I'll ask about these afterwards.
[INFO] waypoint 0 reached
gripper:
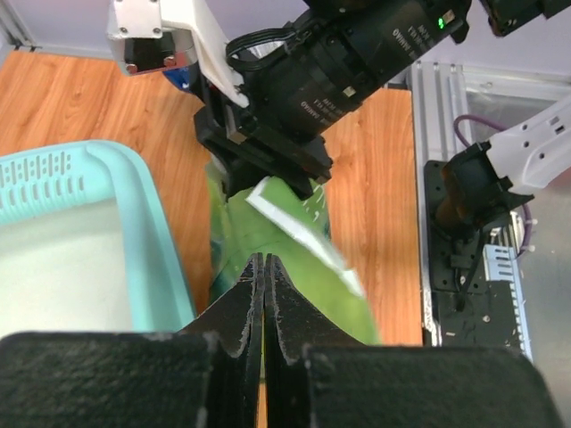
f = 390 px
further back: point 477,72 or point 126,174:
point 477,72
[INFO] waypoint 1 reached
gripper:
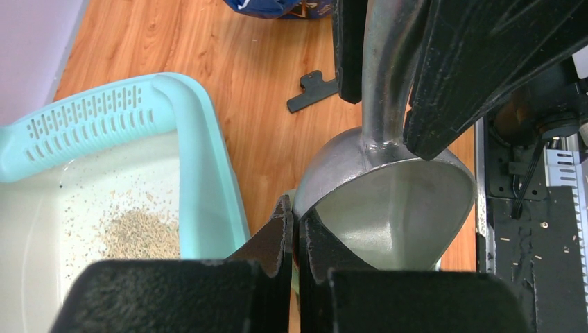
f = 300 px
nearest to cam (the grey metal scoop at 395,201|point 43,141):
the grey metal scoop at 395,201
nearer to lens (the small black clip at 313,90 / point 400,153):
point 400,153
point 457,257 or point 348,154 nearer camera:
point 348,154
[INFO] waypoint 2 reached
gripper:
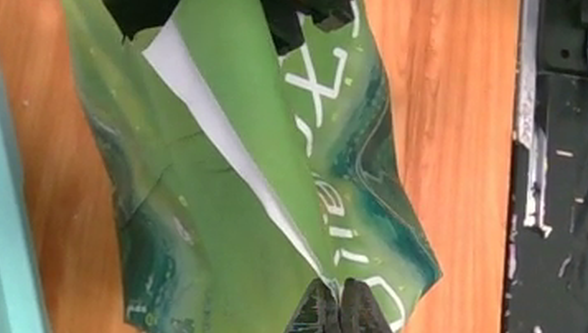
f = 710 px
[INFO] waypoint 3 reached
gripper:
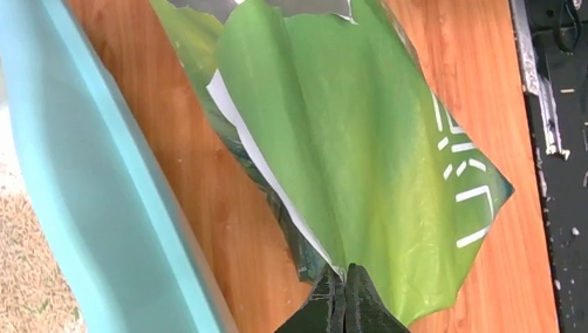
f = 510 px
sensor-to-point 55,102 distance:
13.5 in
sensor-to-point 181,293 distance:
12.9 in
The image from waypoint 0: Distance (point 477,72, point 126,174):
23.9 in
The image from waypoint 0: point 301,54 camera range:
8.4 in
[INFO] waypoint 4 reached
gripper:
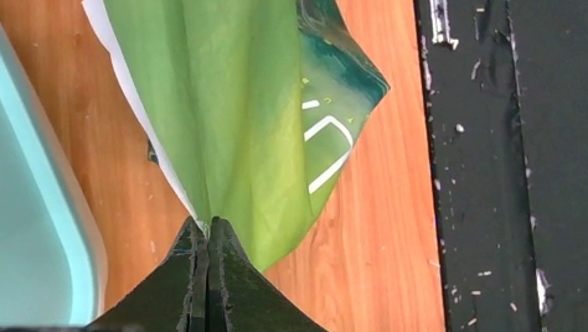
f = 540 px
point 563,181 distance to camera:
16.1 in
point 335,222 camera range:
16.1 in
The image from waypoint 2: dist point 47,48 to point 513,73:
11.5 in
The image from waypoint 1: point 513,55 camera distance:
2.8 in
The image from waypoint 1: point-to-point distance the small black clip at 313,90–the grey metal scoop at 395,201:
13.3 in
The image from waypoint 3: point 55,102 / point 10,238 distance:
7.7 in
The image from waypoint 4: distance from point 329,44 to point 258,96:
1.9 in
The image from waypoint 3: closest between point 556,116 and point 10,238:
point 556,116
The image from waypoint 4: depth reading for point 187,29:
6.0 in
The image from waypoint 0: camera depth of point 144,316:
12.9 in
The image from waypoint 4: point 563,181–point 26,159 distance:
14.4 in
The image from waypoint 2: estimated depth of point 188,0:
6.2 in
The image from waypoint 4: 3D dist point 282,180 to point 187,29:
2.7 in
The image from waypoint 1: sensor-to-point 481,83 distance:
2.9 in
